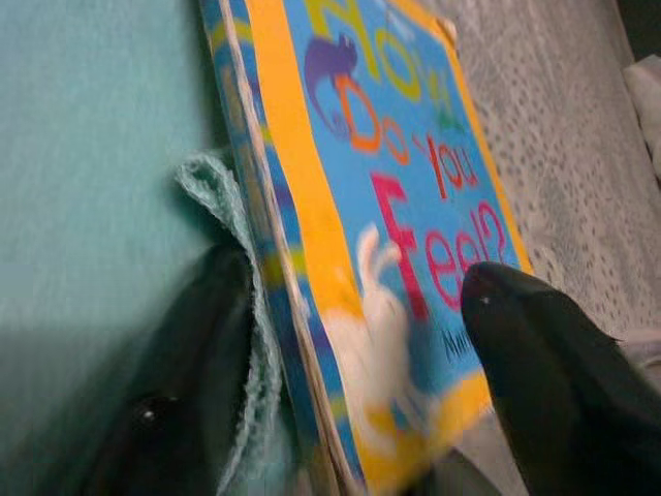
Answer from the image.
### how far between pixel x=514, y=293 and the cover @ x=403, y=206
I'd say 2.5 inches.

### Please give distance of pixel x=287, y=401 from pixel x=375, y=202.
About 2.4 inches, straight-line.

